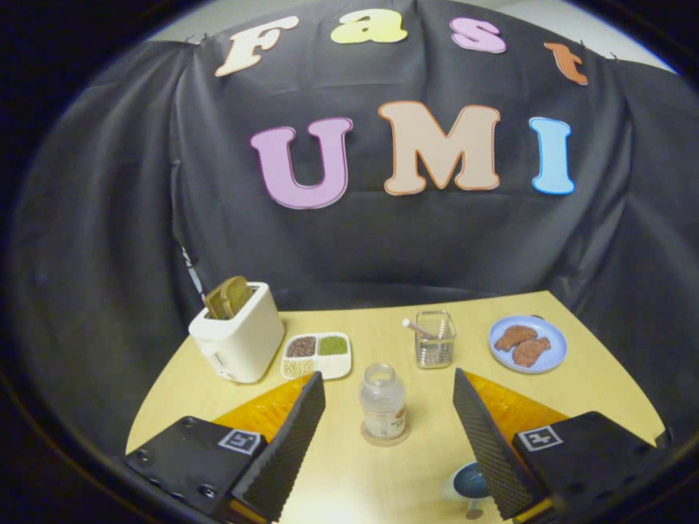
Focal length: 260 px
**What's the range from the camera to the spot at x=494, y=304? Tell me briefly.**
The estimated depth of the spot at x=494, y=304 from the camera is 640 mm.

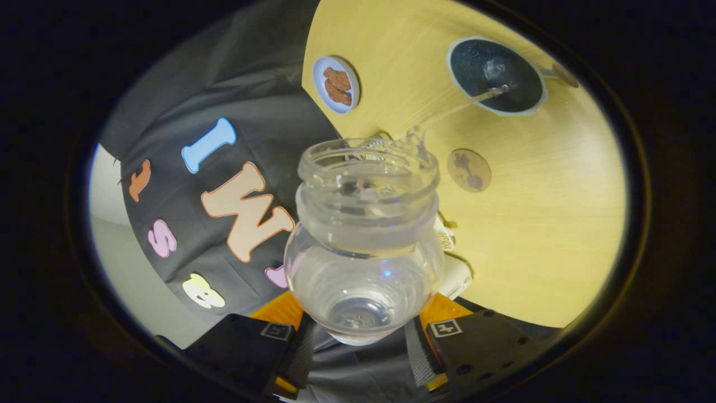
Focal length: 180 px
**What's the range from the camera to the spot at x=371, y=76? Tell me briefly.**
The estimated depth of the spot at x=371, y=76 from the camera is 273 mm.

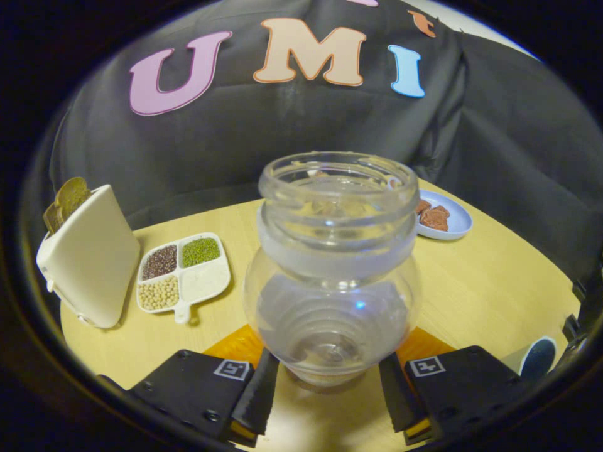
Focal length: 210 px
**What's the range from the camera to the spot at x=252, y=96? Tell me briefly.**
The estimated depth of the spot at x=252, y=96 from the camera is 426 mm.

